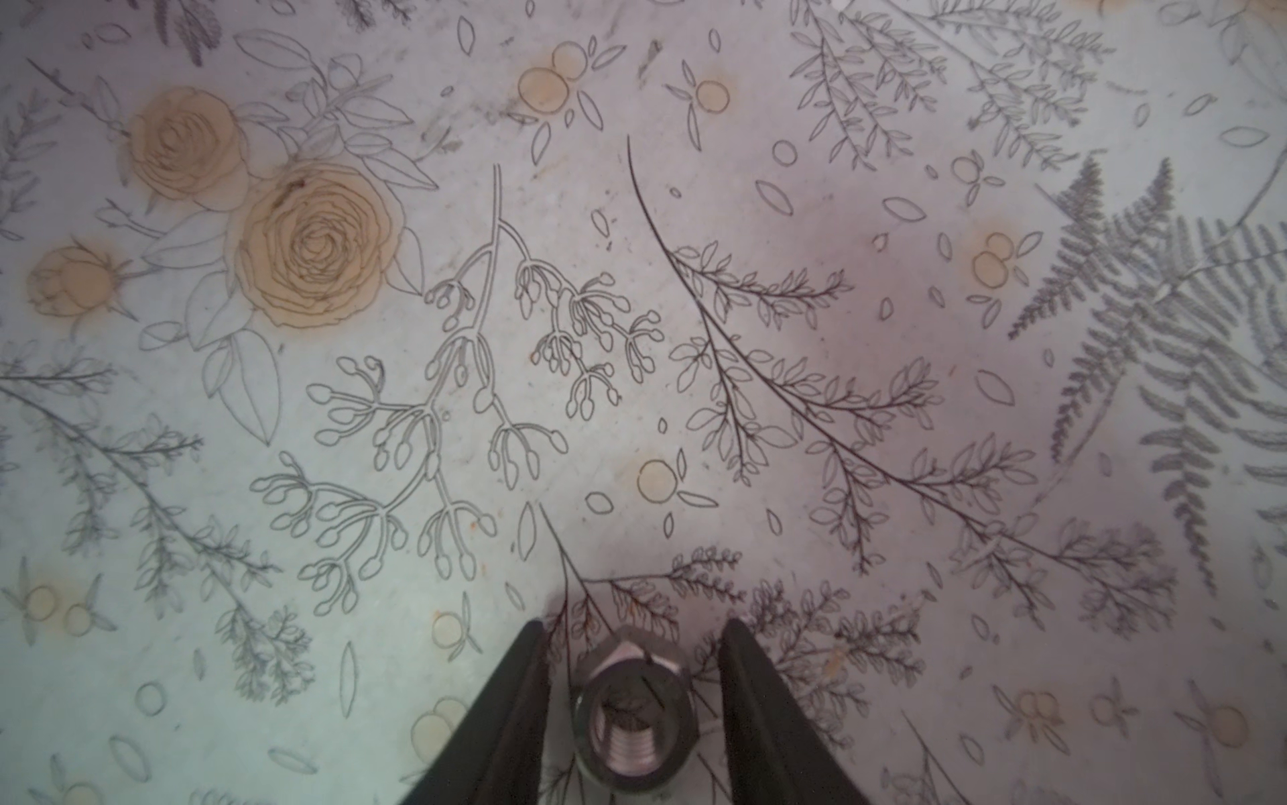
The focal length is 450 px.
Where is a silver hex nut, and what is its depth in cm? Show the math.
Pixel: (631, 712)
Opposite edges: (573, 725), (689, 697)
Span in the image = √((689 - 573)² + (725 - 697)²) = 119 px
Actual span ≈ 2.4 cm
Distance = focal length · actual span / span in the image = 450 · 2.4 / 119 = 9.1 cm
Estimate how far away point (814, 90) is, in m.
0.115
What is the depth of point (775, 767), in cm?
6.1
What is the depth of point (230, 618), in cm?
9.9
